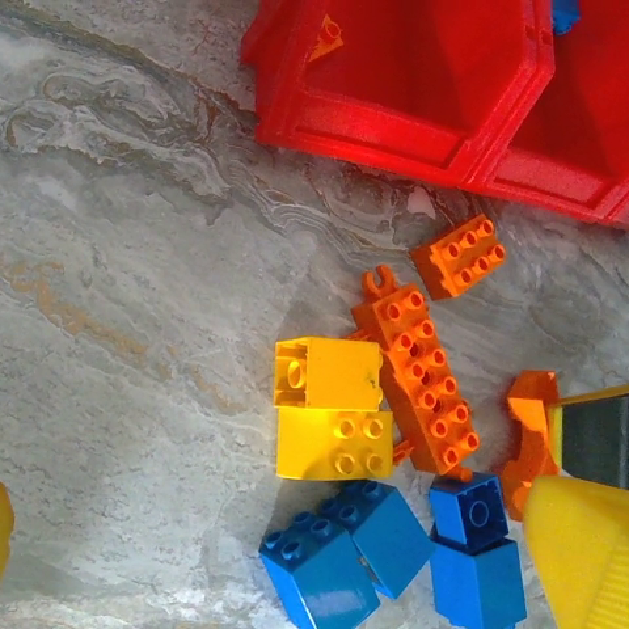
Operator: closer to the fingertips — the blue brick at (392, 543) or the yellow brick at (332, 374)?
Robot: The yellow brick
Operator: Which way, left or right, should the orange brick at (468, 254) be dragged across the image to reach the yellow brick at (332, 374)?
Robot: Left
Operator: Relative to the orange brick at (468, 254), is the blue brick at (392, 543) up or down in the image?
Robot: Down
